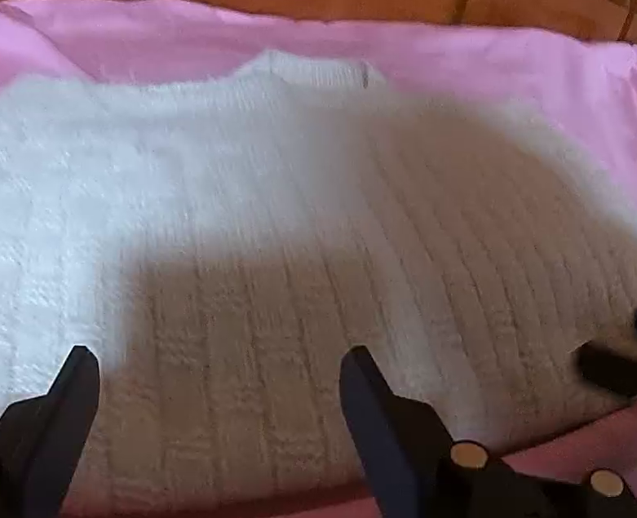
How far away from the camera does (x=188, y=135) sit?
0.25 m

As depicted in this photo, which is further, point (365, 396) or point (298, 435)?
point (298, 435)

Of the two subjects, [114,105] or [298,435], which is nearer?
[298,435]

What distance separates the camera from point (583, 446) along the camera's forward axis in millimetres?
159

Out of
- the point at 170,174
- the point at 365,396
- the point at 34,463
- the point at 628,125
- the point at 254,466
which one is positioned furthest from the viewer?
the point at 628,125

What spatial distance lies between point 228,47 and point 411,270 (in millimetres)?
277

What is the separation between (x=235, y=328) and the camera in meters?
0.18

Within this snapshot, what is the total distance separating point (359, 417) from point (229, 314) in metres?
0.09

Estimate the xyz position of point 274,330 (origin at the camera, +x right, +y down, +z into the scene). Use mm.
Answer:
(-16, 26, 180)

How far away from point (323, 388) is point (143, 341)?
0.06 metres

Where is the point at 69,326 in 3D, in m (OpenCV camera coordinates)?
(-0.086, 0.025, 0.159)

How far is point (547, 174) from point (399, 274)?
15.7cm

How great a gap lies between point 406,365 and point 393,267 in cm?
4.7

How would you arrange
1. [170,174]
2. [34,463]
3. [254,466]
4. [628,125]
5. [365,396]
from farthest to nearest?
[628,125] > [170,174] > [254,466] > [365,396] > [34,463]

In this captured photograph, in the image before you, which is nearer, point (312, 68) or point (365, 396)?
point (365, 396)

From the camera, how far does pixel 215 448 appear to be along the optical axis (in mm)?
146

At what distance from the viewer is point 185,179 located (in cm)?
22.6

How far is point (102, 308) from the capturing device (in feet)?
0.55

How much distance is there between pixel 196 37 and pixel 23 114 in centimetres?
21.1

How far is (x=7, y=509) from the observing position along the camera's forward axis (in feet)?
0.20

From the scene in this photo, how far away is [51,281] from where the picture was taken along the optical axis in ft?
0.56

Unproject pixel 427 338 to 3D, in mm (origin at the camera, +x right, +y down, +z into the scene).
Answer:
(44, 31, 194)

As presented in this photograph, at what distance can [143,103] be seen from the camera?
10.08 inches
